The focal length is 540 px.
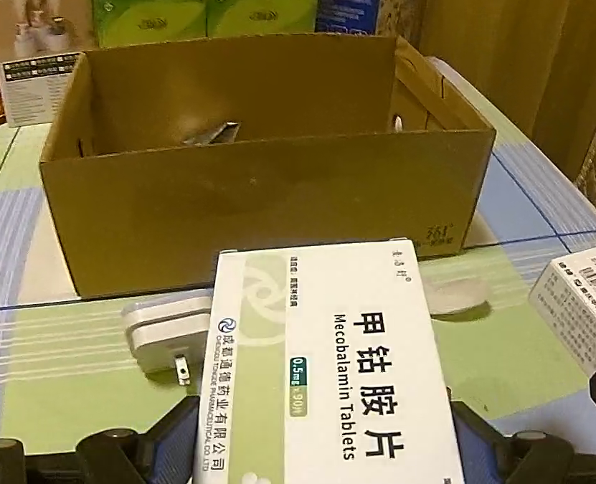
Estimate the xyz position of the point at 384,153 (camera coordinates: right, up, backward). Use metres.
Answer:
(0.062, 0.064, -0.377)

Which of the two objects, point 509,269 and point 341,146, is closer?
point 341,146

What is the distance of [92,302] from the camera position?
0.41 metres

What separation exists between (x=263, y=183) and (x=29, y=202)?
28.2 centimetres

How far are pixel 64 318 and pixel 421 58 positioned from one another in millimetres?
403

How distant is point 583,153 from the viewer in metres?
1.10

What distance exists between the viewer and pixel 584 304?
0.652 feet

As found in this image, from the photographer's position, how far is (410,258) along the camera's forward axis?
0.18m

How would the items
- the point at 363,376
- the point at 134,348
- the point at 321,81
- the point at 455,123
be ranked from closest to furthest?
the point at 363,376 < the point at 134,348 < the point at 455,123 < the point at 321,81

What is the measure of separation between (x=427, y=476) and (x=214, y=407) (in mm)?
60

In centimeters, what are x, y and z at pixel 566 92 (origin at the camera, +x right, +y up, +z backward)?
(54.9, 31.9, -97.9)

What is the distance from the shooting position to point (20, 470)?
77mm

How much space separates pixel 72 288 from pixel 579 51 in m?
1.00

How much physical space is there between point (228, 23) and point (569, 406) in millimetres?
542

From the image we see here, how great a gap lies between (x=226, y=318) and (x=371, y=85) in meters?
0.46

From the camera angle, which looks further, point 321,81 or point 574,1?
point 574,1

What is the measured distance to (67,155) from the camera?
0.39 meters

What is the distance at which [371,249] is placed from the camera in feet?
0.60

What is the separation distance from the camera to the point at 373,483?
0.12 meters

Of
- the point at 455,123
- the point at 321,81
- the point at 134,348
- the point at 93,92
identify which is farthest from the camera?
the point at 321,81

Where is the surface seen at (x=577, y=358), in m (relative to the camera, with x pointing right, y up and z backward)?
(0.120, -0.049, -0.203)

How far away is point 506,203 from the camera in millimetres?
538
